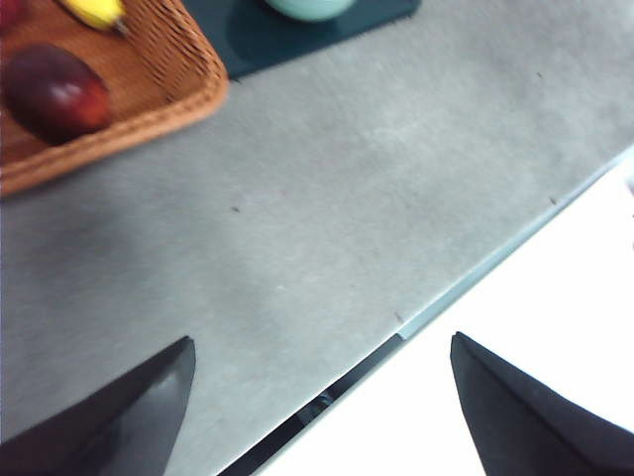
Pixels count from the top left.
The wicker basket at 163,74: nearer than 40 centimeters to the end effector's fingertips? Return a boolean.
True
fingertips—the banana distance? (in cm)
32.8
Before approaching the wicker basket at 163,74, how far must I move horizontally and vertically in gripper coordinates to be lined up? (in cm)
left 12.5 / up 6.7
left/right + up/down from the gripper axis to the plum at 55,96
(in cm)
left 16.7 / up 5.5
